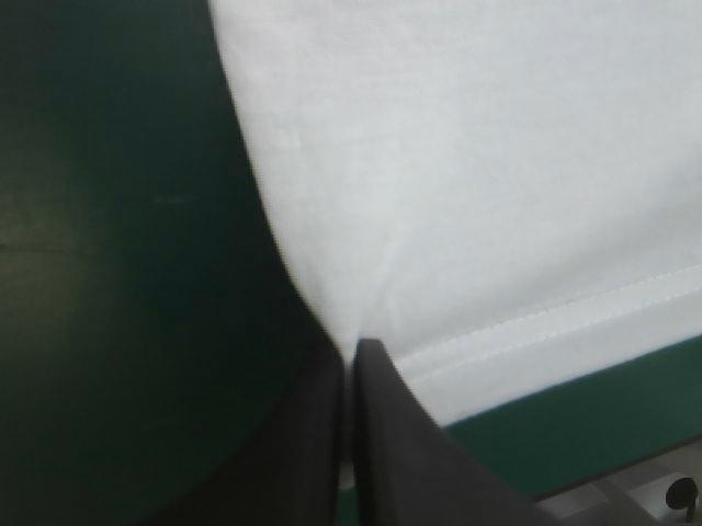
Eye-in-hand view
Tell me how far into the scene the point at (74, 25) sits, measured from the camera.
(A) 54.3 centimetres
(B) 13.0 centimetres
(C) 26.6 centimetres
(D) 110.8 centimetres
(B)
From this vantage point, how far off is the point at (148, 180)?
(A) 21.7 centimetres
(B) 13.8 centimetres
(B)
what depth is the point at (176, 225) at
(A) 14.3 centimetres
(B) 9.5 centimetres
(A)
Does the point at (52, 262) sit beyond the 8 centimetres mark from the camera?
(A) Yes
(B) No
(A)
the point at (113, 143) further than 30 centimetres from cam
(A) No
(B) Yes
(A)
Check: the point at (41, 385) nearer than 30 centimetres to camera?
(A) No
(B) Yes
(B)
